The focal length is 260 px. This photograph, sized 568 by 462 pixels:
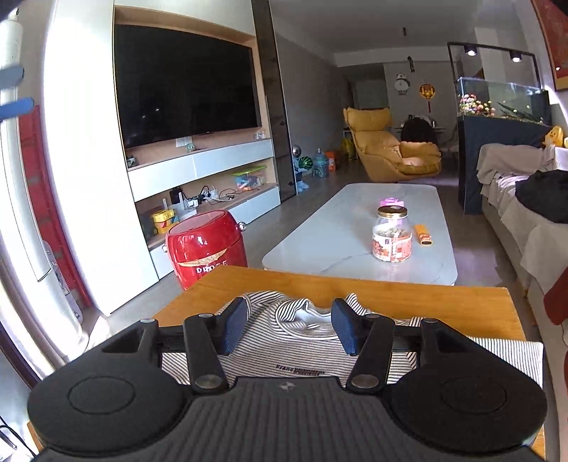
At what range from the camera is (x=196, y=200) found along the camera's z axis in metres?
2.23

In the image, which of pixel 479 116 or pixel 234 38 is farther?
pixel 234 38

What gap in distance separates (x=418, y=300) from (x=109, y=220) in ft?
5.23

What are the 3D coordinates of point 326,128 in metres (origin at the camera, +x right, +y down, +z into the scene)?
(0.738, -2.160, 4.709)

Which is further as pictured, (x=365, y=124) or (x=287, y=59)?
(x=287, y=59)

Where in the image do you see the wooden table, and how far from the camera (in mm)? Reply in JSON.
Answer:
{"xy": [408, 302], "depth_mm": 373}

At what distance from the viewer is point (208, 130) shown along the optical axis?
2073mm

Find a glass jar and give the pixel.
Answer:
(391, 234)

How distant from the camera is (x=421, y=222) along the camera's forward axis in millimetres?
955

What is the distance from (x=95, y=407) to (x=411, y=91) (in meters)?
6.43

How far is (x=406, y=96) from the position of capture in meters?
4.85

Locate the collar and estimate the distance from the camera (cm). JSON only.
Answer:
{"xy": [304, 316], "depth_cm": 35.3}

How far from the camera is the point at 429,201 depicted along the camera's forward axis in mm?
1186

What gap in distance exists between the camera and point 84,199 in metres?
1.17

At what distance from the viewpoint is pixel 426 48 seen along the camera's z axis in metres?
3.94

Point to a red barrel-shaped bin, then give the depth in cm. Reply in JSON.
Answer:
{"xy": [206, 248], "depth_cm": 77.4}

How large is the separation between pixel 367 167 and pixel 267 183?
1.13 m

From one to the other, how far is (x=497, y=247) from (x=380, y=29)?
430.0 cm

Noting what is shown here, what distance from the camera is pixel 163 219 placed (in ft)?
5.68

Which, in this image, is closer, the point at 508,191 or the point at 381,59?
the point at 508,191

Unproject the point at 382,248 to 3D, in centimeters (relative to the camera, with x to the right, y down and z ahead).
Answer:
(26.7, 2.1, 71.0)

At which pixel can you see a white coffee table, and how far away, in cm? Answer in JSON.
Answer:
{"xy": [355, 227], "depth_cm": 100.0}
